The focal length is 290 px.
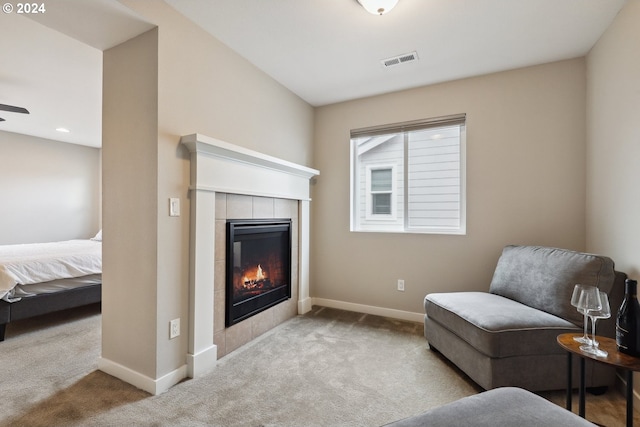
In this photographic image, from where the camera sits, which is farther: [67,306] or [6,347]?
[67,306]

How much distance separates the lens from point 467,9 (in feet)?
6.46

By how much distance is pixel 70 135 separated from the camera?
16.5ft

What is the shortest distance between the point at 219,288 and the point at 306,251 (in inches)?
53.1

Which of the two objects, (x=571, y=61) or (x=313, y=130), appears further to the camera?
(x=313, y=130)

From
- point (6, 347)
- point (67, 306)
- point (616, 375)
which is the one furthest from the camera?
point (67, 306)

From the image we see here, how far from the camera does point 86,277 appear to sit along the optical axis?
10.9 ft

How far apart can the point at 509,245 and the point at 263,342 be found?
2.38 metres

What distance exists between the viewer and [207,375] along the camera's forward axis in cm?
209

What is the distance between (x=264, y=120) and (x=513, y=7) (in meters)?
2.10

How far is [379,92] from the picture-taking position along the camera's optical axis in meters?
3.29

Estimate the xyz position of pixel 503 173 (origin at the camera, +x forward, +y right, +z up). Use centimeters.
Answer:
(280, 174, 38)

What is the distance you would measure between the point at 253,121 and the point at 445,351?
2528mm

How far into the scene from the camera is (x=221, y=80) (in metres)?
2.40

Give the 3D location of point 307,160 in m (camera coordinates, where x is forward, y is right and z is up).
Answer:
(3.62, -0.15, 0.65)

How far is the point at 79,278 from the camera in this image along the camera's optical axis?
3.24 metres

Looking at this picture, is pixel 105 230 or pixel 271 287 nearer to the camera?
pixel 105 230

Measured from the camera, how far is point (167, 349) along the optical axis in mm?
1966

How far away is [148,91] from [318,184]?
83.5 inches

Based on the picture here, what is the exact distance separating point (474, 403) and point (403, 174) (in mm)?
2597

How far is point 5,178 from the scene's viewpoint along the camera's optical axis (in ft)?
15.7

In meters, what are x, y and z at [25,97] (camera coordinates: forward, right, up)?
(3.40, -3.39, 1.34)

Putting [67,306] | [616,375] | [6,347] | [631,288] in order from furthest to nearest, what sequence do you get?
[67,306], [6,347], [616,375], [631,288]
